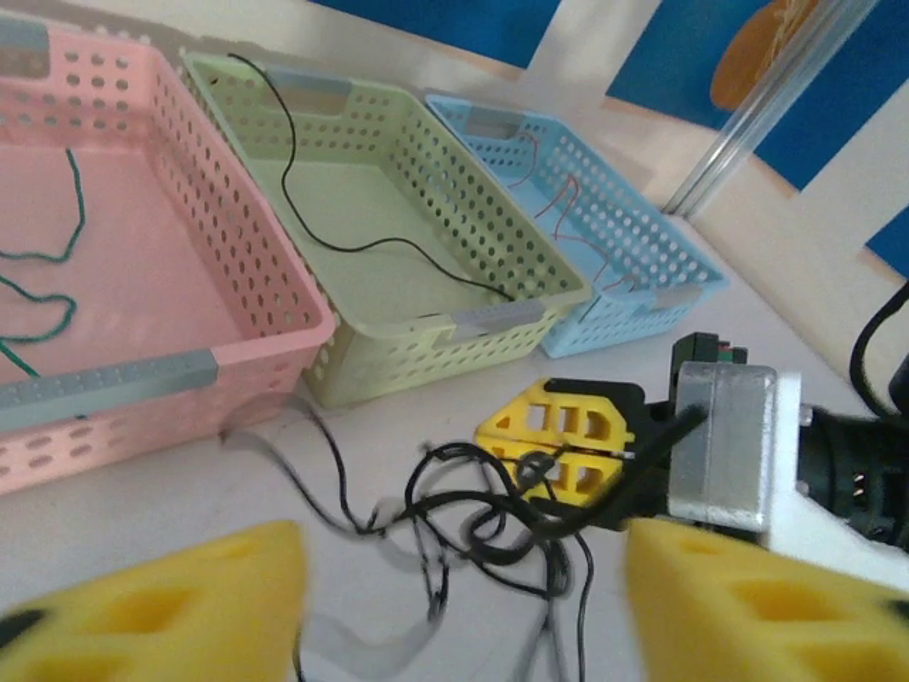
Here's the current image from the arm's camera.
| the pink basket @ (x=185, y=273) camera range | 0.366 m. |
| fingertip-to-pink basket lateral offset | 0.182 m to the left. |
